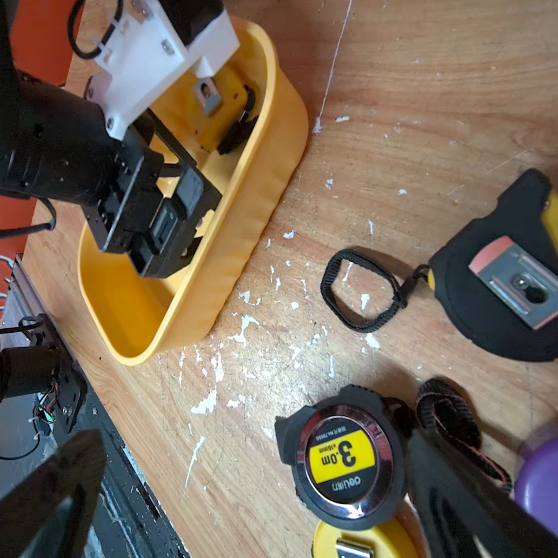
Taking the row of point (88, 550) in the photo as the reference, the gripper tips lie above it.
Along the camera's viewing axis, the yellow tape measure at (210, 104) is 8.9 inches out.
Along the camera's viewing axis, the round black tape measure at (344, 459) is 6.2 inches out.
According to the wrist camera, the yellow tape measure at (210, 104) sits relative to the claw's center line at 3.5 inches up.
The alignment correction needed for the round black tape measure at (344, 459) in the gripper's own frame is 1.6 inches to the right and 2.4 inches down.
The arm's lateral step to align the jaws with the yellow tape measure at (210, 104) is 1.5 inches to the left.
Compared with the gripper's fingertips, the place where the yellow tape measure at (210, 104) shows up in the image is higher.
